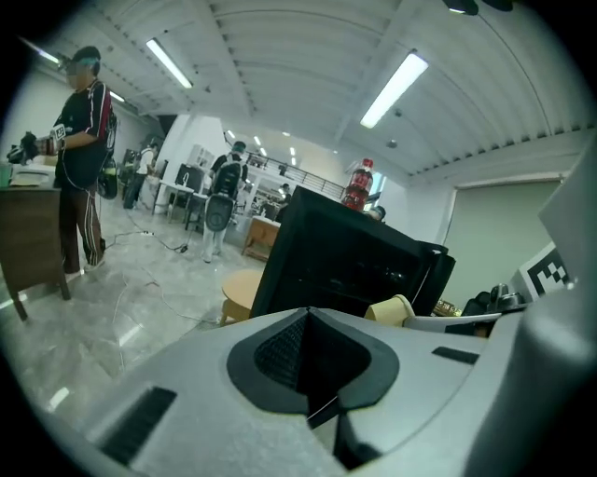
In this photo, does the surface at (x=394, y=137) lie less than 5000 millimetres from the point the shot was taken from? Yep
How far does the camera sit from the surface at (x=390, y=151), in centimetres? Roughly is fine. About 221 centimetres
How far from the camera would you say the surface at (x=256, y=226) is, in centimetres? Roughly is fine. About 252 centimetres
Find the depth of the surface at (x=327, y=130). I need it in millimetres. About 2394 millimetres
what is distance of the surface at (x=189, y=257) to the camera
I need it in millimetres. About 1694 millimetres
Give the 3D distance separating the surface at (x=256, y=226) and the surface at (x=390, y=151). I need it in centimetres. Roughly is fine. About 294 centimetres
